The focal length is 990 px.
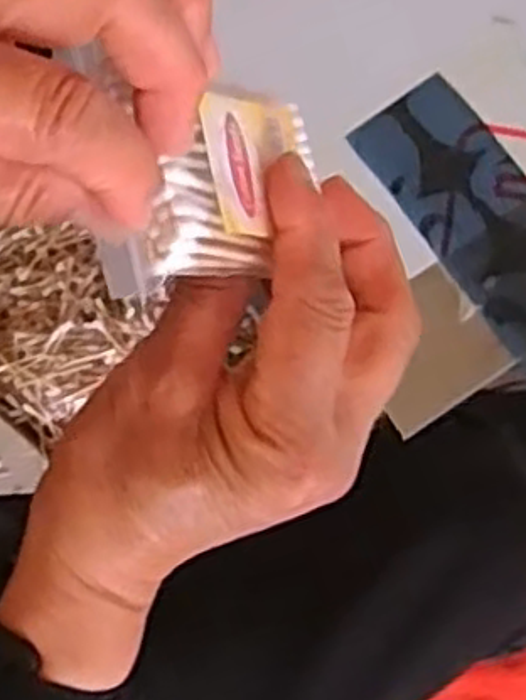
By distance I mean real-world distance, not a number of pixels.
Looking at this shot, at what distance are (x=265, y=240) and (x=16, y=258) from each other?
65.3cm

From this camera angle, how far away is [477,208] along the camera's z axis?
0.487m

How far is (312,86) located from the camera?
481 mm

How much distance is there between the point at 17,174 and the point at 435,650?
30.7 centimetres

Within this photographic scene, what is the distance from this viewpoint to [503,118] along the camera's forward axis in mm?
492

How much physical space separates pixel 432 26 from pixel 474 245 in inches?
4.45

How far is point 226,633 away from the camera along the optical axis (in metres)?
0.450

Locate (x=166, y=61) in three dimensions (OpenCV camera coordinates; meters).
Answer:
(-0.021, -0.063, 0.211)

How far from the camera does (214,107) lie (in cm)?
26.3

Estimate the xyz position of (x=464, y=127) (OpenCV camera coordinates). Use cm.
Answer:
(9.8, -11.0, 49.2)

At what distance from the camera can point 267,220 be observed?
10.67 inches

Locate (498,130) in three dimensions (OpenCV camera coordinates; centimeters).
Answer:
(11.3, -10.8, 49.0)

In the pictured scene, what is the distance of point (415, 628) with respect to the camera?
0.443m

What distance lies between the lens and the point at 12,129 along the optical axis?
0.195 metres

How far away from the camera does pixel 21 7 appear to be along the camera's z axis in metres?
0.198
